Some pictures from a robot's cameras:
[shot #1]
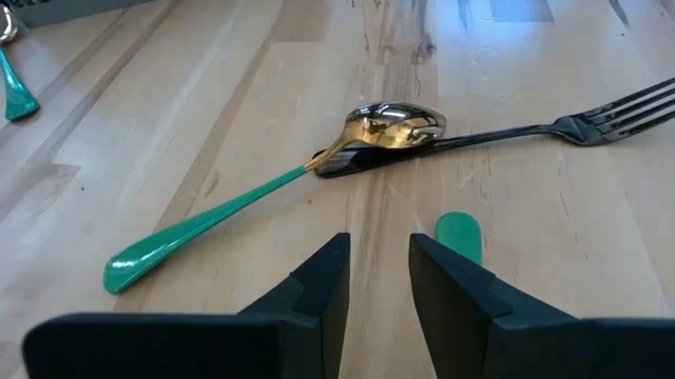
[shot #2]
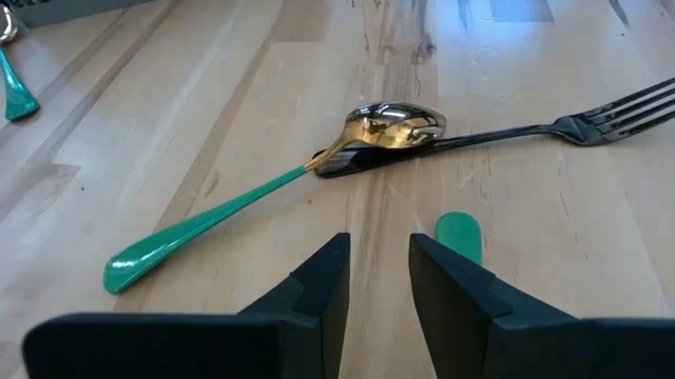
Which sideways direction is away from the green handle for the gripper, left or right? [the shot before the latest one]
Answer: Left
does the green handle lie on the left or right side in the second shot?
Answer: Right
